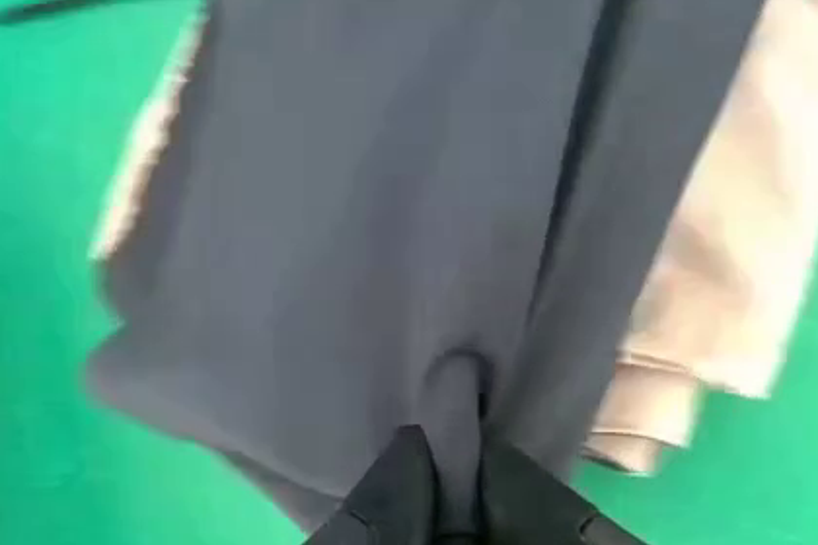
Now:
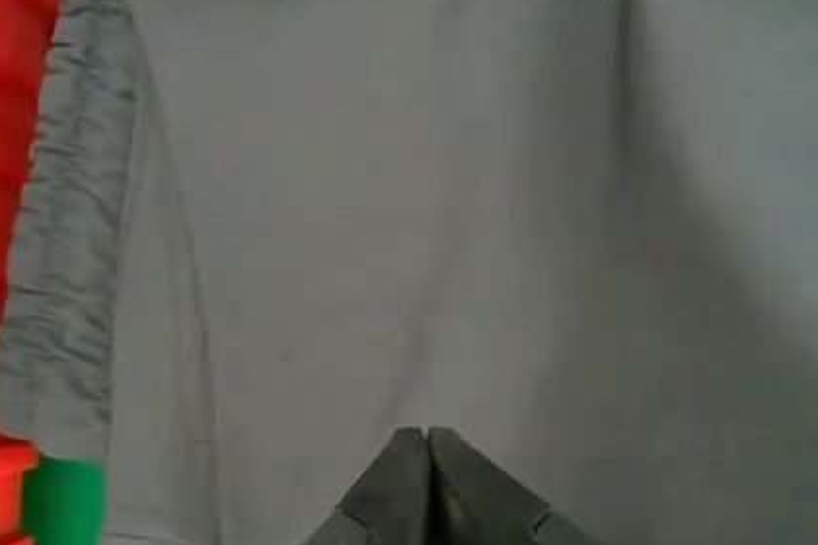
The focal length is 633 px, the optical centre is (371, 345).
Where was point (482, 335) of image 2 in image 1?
out of view
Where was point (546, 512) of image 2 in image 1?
on the gripper
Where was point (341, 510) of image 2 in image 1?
on the gripper
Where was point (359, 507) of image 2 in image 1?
on the gripper
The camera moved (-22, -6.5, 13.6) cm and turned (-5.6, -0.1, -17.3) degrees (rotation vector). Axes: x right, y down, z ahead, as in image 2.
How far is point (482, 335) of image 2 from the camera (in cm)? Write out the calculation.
In image 1: out of view, so can't triangulate
Estimated depth ≈ 18.3 cm
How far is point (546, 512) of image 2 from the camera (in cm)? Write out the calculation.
In image 1: it moves with the camera, so can't triangulate
Estimated depth ≈ 7.2 cm
